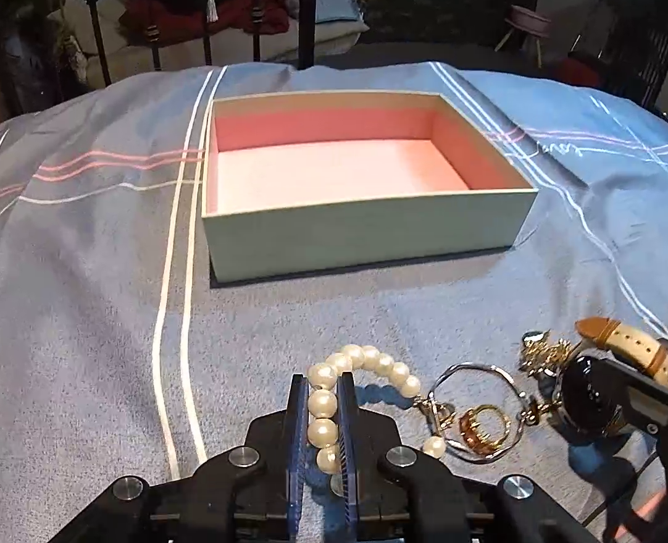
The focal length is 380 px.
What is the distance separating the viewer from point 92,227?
219 mm

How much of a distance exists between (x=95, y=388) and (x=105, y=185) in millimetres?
175

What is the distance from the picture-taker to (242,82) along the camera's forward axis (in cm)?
38.6

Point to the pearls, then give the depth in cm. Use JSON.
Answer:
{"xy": [323, 403], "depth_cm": 11.0}

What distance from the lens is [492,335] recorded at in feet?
0.627

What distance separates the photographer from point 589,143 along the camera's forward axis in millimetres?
364

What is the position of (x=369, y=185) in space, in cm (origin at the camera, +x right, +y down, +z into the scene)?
(2.7, -6.5, 28.1)

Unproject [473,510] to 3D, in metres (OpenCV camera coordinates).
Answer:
(0.030, 0.050, 0.064)

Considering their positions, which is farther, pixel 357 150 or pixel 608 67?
pixel 608 67

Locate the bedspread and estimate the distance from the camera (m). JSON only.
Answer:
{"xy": [48, 316], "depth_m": 0.171}

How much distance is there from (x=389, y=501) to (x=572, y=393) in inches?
5.05

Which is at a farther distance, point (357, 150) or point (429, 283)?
point (357, 150)

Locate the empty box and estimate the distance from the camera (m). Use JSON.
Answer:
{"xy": [363, 236], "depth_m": 0.205}

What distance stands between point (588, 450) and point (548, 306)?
9.3cm

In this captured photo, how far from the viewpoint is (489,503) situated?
65 millimetres

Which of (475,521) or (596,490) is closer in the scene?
(475,521)

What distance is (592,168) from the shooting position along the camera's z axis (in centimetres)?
31.6

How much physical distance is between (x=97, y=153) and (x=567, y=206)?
1.331ft

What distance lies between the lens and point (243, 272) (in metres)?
0.205

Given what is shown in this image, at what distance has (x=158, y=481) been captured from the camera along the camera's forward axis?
125 mm
